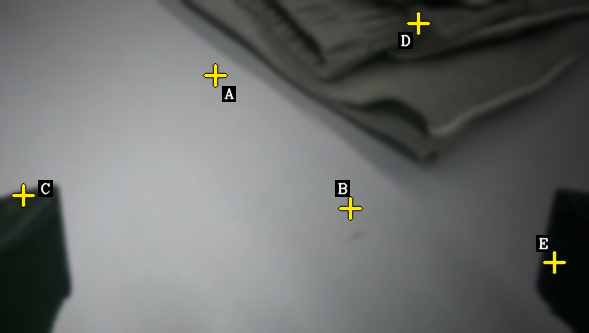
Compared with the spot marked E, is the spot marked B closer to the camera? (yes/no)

No

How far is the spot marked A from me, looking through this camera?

217mm

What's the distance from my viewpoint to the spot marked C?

81mm

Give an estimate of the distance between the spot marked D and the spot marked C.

164mm

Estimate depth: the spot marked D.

199mm

